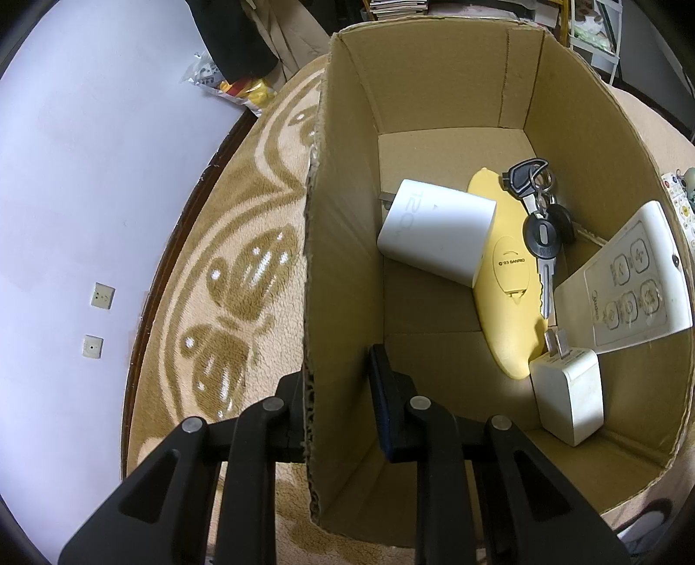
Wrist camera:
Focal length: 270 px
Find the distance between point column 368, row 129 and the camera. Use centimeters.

16.6 cm

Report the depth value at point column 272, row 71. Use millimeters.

717 mm

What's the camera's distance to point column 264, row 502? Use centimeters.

4.1 cm

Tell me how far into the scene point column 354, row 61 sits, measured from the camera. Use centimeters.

13.2 cm

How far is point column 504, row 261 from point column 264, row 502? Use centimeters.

17.1 cm

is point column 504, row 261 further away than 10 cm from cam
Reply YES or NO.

YES

